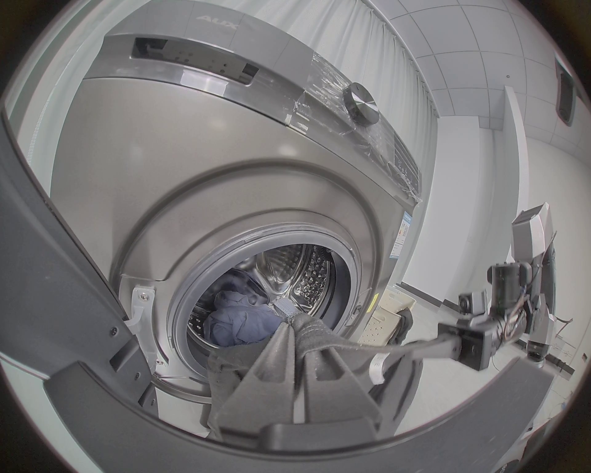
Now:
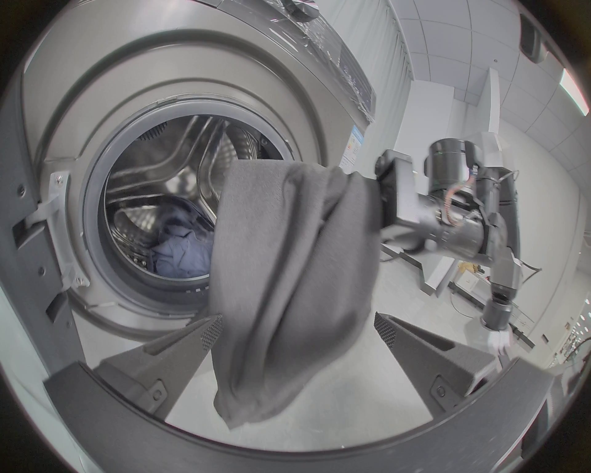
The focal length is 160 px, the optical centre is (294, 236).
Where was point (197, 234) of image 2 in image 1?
[249, 298]
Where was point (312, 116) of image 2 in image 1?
[372, 220]
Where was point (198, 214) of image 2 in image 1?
[249, 278]
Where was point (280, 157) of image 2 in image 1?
[343, 261]
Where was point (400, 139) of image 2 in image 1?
[436, 182]
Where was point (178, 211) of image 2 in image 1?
[233, 277]
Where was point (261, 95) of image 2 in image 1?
[331, 213]
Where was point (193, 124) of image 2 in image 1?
hidden
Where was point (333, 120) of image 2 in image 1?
[388, 216]
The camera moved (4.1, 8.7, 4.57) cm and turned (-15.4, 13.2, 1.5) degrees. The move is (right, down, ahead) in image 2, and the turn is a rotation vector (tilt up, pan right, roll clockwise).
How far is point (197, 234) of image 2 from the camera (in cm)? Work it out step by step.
Match in image 1: (249, 298)
Lens distortion: too large to triangulate
Depth: about 47.0 cm
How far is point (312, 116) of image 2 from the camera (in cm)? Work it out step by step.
Match in image 1: (372, 220)
Lens distortion: too large to triangulate
Depth: about 21.2 cm
